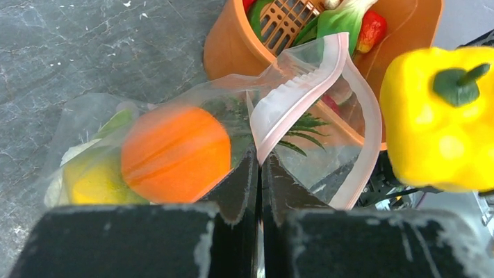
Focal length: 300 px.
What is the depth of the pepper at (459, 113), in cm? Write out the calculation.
Physical span ≈ 7.0 cm
Endpoints: (457, 49), (462, 190)
Apparent span = √((462 − 457)² + (190 − 49)²) = 141 px
Depth = focal length × physical span ÷ apparent span = 300 × 7.0 ÷ 141 = 14.9 cm
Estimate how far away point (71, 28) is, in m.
0.361
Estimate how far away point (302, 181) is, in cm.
48.0
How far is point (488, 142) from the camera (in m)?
0.133
